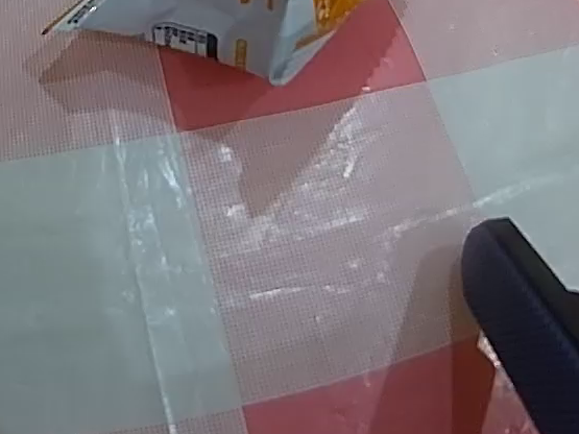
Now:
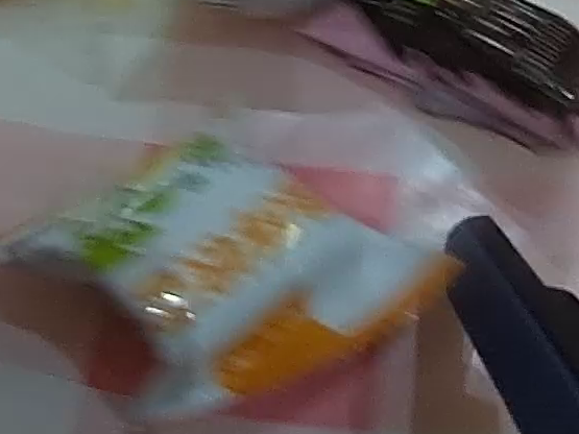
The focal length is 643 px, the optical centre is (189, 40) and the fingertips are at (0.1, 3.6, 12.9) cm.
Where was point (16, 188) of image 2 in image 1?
[31, 6]
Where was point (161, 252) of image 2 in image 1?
out of view
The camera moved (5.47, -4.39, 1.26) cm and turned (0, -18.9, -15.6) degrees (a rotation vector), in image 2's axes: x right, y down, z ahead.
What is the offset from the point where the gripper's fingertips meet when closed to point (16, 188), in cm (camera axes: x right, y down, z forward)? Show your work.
Match in image 1: (31, 6)
Lens distortion: small
With the camera's turn undone = (31, 6) rotated by (0, 18.9, 15.6) degrees = (258, -5)
Parallax in x = 258 − 16 = 242 px
Pixels from centre = 258 − 189 = 69 px
Depth = (focal length × move right − pixels from centre × move ahead) / parallax = (643 × 5.47 − 69 × 1.26) / 242 = (3517.21 − 86.94) / 242 = 3430.27 / 242 = 14.2 cm
Right of the camera ≈ -4.0 cm
Down from the camera ≈ 3.4 cm
From the fingertips = (right, down, depth) − fingertips = (-4.0, 3.4, 14.2) − (0.1, 3.6, 12.9) = (-4.1, -0.2, 1.3) cm
If I closed now, would that point be between the fingertips? maybe
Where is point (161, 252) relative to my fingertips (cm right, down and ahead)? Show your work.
Match in image 1: out of view, so can't triangulate
Estimated depth ≈ 9.8 cm
Right of the camera ≈ -0.4 cm
Down from the camera ≈ 3.4 cm
From the fingertips = (right, down, depth) − fingertips = (-0.4, 3.4, 9.8) − (0.1, 3.6, 12.9) = (-0.5, -0.2, -3.1) cm
If I closed now, would that point be between the fingertips? maybe
